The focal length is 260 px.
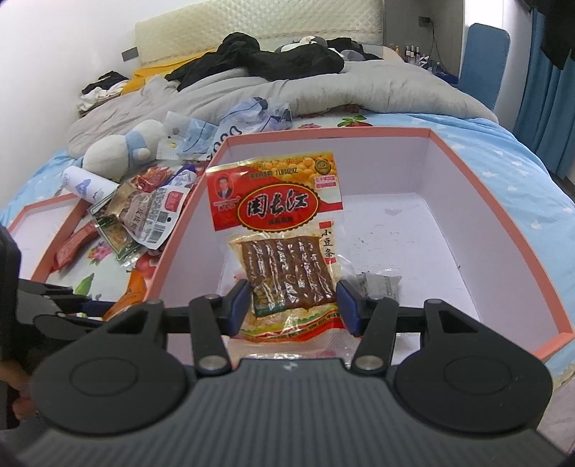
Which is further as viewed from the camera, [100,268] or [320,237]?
[100,268]

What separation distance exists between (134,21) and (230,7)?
798 millimetres

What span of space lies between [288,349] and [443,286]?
0.230m

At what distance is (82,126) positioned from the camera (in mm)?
821

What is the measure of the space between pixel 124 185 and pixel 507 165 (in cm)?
78.9

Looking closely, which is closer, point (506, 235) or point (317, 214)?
point (317, 214)

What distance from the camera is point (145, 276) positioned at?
323 mm

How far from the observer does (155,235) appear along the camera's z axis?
13.94 inches

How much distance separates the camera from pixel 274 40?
4.929 ft

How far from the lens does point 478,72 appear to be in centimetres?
110.7

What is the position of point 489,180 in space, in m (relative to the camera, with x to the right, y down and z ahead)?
(0.382, -0.079, 0.409)

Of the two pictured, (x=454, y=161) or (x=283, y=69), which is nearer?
(x=454, y=161)

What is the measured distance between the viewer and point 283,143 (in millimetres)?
361

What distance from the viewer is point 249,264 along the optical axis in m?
0.138

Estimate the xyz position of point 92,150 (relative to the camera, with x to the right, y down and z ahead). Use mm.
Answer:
(-450, -159, 456)

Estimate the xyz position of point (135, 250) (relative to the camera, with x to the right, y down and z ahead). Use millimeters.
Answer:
(-244, 44, 360)

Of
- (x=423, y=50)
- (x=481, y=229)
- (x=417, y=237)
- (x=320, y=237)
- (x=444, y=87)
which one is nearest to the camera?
(x=320, y=237)

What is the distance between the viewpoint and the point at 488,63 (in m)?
1.004

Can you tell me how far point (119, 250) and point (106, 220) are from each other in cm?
7.7

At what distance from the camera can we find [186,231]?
0.751ft

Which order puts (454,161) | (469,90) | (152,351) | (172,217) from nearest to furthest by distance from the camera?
(152,351)
(454,161)
(172,217)
(469,90)

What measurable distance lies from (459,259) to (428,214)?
99 millimetres

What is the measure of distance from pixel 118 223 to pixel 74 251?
0.334 ft
